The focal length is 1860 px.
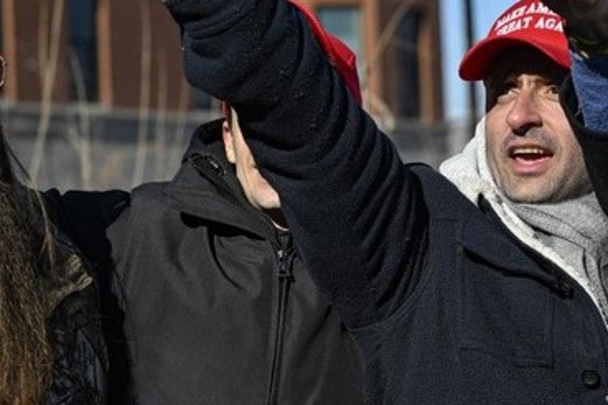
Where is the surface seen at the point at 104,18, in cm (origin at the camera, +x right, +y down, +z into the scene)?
(-291, -269, 2747)

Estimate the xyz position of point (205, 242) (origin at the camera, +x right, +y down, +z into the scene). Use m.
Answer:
(-0.23, 0.09, 4.30)

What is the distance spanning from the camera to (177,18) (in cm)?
353

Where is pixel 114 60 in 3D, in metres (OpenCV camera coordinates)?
(-2.77, -2.09, 27.58)

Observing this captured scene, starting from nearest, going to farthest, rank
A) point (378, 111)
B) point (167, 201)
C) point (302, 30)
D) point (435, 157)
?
point (302, 30) < point (167, 201) < point (378, 111) < point (435, 157)

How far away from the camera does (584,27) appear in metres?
3.42

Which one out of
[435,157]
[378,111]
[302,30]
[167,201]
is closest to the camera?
[302,30]

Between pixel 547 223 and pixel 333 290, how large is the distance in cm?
50

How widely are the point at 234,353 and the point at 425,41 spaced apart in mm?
28132

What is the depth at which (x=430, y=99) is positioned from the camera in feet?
106

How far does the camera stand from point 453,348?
380cm

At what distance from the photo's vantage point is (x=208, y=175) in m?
4.37

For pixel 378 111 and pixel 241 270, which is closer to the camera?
pixel 241 270

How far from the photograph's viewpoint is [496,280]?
12.8 feet

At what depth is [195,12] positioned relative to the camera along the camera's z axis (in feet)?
11.5

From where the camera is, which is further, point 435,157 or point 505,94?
point 435,157

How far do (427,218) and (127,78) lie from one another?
2410 cm

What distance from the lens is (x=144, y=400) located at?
4.18m

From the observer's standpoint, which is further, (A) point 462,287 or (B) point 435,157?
(B) point 435,157

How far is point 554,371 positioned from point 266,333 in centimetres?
70

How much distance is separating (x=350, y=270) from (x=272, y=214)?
49 centimetres

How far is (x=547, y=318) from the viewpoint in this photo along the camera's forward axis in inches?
151

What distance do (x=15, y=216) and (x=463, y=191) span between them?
99 cm
